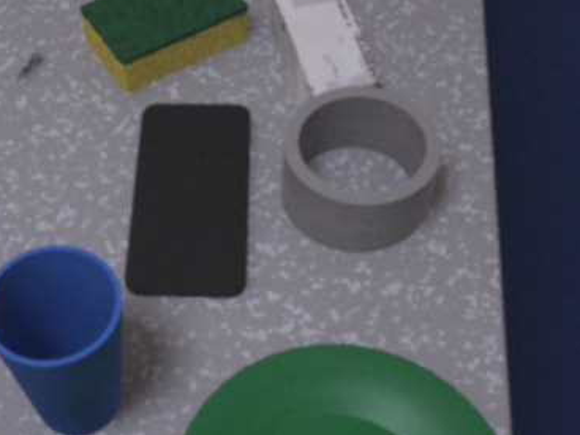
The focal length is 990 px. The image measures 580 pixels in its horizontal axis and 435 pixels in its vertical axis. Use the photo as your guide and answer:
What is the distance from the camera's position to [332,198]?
1.908ft

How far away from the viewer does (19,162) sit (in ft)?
2.137

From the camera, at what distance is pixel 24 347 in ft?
1.695

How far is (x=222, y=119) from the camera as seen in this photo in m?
0.669

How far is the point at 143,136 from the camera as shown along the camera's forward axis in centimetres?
65.8

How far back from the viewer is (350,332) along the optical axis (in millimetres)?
584

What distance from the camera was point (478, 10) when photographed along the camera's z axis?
75.2 cm

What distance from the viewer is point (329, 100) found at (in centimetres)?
62.8
